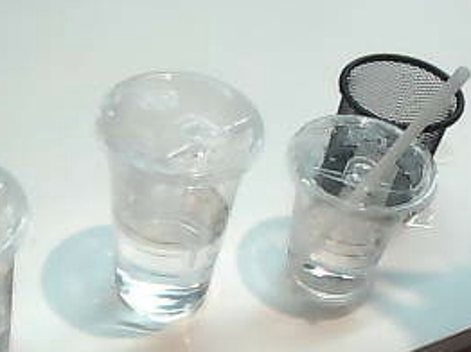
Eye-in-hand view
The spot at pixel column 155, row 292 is 3.1 cm above the work surface.
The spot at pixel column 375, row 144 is 10.8 cm above the work surface.
